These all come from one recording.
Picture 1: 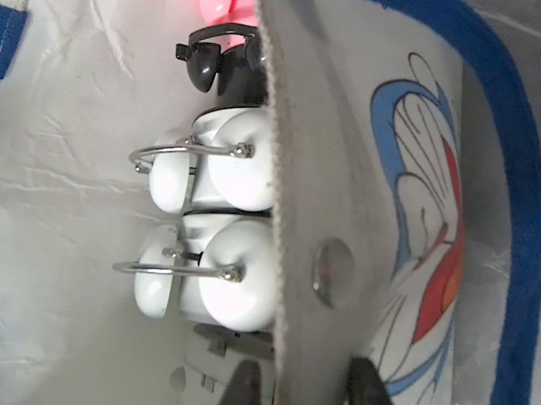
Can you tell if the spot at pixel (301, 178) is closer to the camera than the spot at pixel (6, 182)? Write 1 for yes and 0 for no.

1

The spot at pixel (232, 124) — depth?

24.2 cm

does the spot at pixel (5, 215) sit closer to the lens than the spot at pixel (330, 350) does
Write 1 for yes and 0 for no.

0

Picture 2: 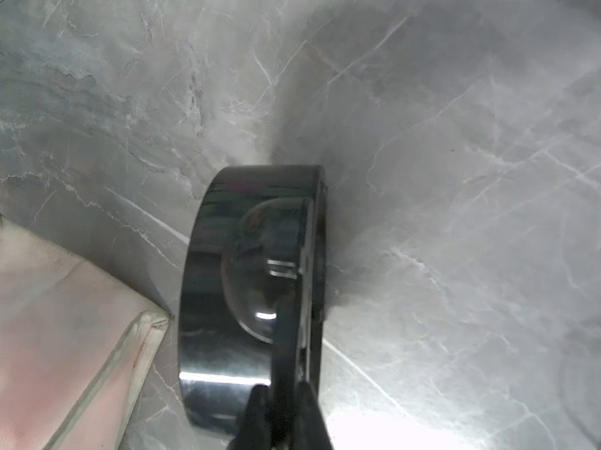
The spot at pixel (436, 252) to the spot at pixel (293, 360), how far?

12.4 cm

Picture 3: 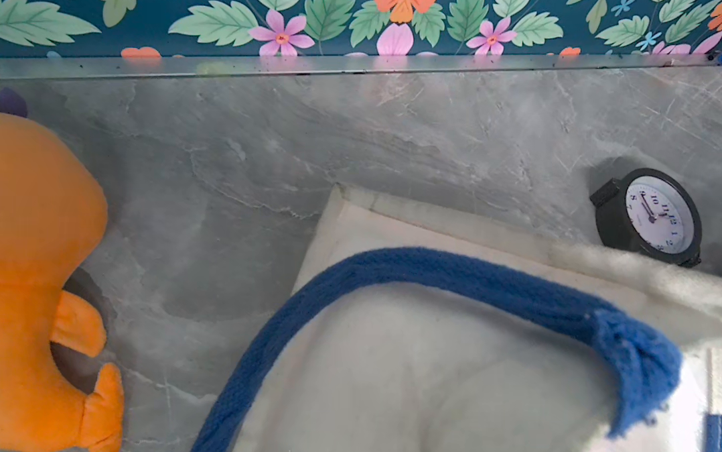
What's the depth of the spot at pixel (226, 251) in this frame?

39.8 cm

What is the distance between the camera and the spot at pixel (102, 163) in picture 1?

28.8 cm

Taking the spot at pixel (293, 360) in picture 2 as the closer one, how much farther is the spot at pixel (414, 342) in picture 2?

11.3 cm

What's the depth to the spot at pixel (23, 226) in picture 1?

26.8 cm

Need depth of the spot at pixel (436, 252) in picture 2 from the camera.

18.9 cm

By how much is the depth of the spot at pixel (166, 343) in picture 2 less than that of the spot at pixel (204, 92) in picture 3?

19.0 cm

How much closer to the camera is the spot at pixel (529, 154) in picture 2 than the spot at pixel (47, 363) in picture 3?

15.5 cm

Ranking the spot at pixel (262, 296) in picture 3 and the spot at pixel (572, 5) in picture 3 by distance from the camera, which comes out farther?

the spot at pixel (572, 5) in picture 3

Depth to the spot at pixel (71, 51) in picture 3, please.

47.2 cm

